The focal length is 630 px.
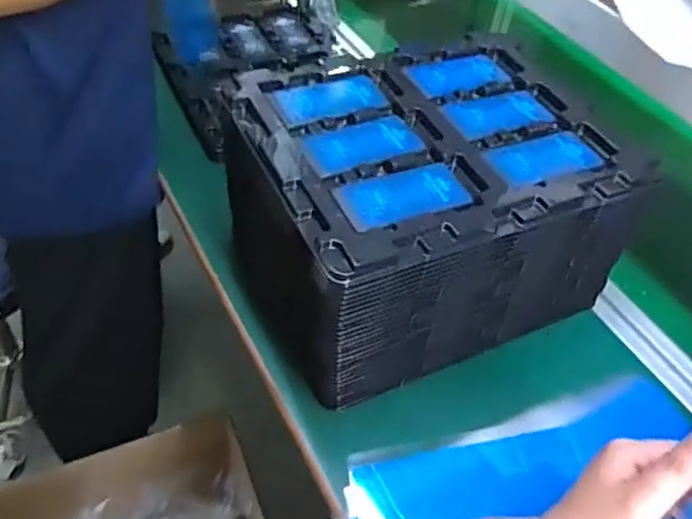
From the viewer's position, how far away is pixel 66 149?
595mm

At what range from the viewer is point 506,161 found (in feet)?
1.502

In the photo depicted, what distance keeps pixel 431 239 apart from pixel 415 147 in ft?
0.305

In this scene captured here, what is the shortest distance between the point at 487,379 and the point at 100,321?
478mm

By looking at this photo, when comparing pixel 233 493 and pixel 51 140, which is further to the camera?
pixel 233 493

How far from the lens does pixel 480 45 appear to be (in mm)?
586

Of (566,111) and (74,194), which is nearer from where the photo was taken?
(566,111)

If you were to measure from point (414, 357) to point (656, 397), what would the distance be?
0.689ft

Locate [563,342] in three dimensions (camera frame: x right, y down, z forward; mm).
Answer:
(196, 75, 564)

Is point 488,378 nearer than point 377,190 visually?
No

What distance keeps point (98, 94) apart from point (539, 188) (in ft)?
1.304

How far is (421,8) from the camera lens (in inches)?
44.58

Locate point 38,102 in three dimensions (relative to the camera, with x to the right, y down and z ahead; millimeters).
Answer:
(-272, -139, 557)

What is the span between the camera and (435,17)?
113.9 cm

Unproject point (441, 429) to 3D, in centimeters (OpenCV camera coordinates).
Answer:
(7.8, 13.8, 50.7)

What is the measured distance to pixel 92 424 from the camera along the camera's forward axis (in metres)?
0.895

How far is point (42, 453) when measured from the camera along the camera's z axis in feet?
3.765

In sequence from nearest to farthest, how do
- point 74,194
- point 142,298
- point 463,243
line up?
point 463,243
point 74,194
point 142,298

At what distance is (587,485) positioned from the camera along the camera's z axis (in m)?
0.372

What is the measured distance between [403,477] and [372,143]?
9.97 inches

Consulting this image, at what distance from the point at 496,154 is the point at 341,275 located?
0.164m

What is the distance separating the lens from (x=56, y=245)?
69.0cm

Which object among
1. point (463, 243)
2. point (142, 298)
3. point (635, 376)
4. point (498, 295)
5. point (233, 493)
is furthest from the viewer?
point (233, 493)
